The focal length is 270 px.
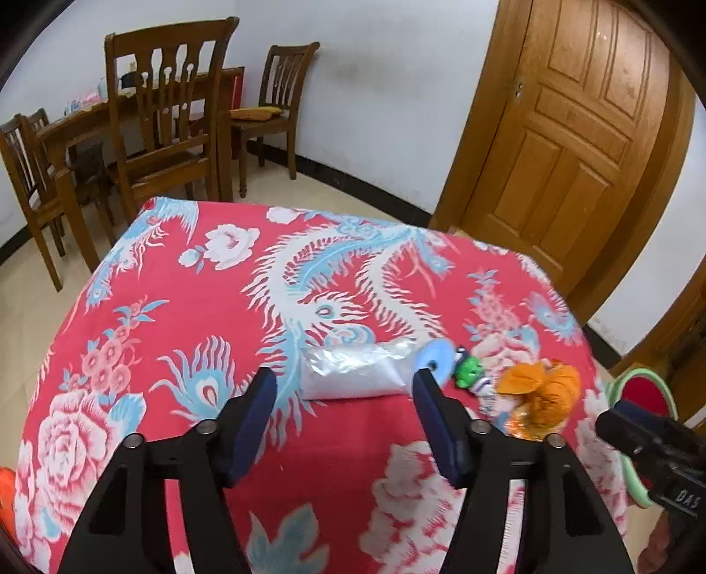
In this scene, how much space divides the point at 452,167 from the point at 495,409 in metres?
1.203

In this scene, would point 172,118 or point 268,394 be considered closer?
point 268,394

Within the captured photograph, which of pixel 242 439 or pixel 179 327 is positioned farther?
pixel 179 327

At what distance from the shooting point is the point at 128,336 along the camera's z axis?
0.538ft

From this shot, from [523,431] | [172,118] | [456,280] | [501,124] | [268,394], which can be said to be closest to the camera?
[268,394]

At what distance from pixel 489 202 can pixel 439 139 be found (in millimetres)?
469

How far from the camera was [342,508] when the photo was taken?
0.396ft

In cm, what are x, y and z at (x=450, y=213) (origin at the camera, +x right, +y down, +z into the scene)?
(51.9, -44.3, 124.2)

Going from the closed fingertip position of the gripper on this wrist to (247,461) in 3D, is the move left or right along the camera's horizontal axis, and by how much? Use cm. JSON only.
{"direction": "left", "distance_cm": 3.2}

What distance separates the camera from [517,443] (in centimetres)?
6.7

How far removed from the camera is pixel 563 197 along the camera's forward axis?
0.965 meters

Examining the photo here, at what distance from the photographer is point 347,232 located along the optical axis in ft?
0.978

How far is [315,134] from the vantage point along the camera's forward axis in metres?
1.447

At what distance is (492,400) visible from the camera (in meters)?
0.182

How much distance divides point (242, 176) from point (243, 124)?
299 mm

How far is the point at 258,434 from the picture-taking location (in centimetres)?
8.8

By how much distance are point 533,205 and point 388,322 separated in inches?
54.91

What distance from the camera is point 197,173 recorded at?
31.00 inches

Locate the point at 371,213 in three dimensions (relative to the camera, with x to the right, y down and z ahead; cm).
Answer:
(13.5, -48.6, 144.5)

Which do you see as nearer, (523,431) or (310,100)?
(523,431)

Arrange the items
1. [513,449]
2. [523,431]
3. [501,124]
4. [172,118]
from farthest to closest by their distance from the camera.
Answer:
[501,124] > [172,118] > [523,431] > [513,449]

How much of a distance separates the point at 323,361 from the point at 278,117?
1647mm

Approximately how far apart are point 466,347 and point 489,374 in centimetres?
3.1

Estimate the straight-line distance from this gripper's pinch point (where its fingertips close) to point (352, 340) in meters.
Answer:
0.072

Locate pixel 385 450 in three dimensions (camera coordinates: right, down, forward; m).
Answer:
(0.024, 0.091, 0.149)

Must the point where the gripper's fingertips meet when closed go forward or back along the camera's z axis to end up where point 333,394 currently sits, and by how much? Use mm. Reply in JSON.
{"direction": "forward", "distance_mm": 27}

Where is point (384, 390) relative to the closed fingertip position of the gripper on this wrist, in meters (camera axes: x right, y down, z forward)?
(0.024, 0.020, 0.033)
